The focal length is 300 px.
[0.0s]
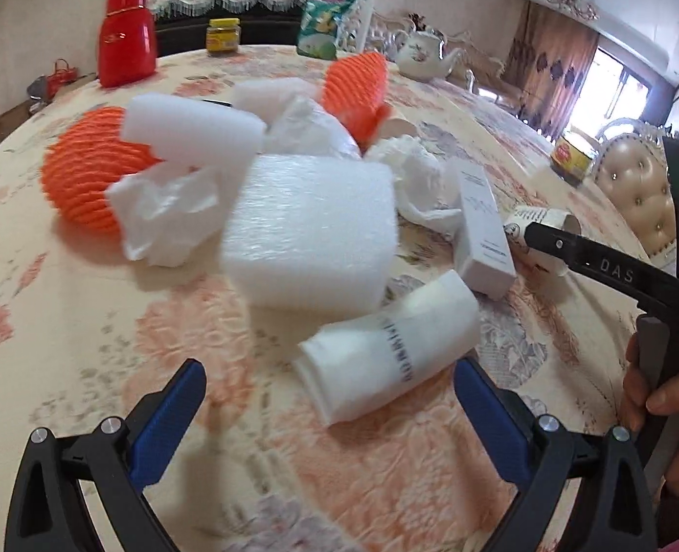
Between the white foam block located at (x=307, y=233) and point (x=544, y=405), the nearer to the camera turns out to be the white foam block located at (x=307, y=233).
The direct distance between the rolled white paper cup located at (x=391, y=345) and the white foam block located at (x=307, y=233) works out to 57mm.
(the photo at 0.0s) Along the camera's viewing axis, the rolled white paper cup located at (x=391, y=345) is 121mm out.
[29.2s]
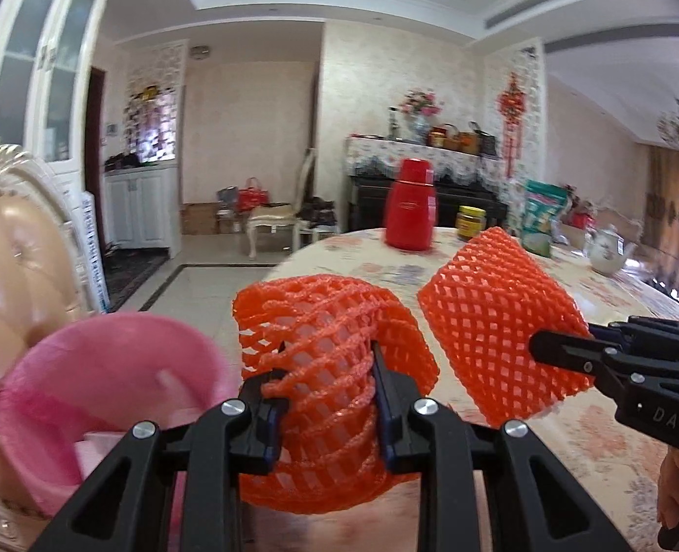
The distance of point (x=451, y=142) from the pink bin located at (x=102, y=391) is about 2995mm.
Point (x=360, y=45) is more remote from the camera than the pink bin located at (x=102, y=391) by 2072mm.
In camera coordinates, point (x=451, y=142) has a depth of 2533mm.
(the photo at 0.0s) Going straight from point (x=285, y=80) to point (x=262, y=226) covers 266mm.
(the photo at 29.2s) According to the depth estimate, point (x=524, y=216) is 896mm from the camera.
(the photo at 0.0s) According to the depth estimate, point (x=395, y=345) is 122mm from the camera.
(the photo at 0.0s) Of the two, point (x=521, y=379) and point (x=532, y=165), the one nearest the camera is point (x=521, y=379).
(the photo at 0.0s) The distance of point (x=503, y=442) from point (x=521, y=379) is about 107mm.
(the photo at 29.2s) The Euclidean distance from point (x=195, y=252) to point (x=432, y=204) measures 2966mm.
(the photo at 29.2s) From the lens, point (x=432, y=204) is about 754mm away.
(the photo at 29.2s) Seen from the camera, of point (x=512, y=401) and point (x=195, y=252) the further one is point (x=195, y=252).
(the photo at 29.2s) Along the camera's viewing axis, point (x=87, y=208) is 1396mm out.
